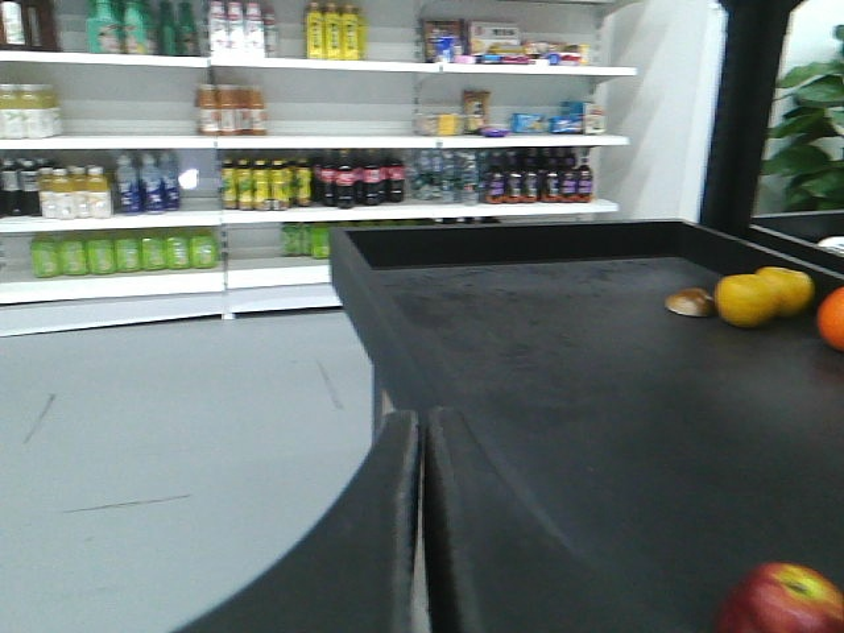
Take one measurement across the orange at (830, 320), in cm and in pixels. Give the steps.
Real span ≈ 6.8 cm
Endpoints: (830, 294), (830, 344)
Span in the image = 344 − 294 = 50 px
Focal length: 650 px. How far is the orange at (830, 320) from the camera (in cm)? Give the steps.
Depth = focal length × real span ÷ span in the image = 650 × 6.8 ÷ 50 = 88.4 cm
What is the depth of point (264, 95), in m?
2.791
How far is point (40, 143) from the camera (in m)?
2.344
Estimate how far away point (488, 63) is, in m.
2.753
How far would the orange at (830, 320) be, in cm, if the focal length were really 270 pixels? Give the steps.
Depth = focal length × real span ÷ span in the image = 270 × 6.8 ÷ 50 = 36.7 cm
